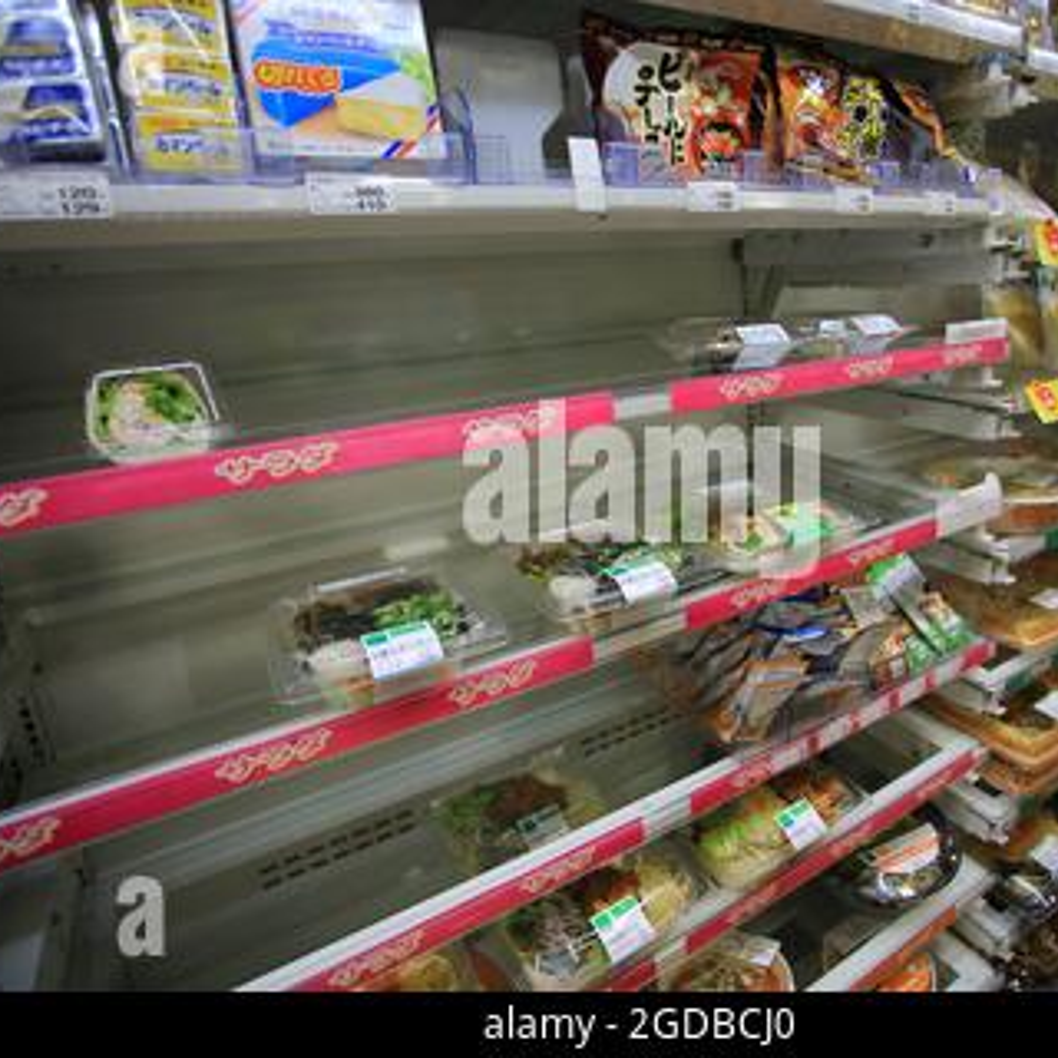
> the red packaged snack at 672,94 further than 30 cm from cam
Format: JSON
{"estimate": true}
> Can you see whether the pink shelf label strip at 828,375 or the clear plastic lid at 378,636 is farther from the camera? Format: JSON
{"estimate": "pink shelf label strip"}
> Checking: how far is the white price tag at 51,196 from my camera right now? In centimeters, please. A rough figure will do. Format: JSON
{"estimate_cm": 42}
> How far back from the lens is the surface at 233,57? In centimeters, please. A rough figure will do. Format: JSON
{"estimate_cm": 48}
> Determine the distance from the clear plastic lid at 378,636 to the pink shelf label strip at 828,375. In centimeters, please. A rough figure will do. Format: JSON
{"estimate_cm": 43}
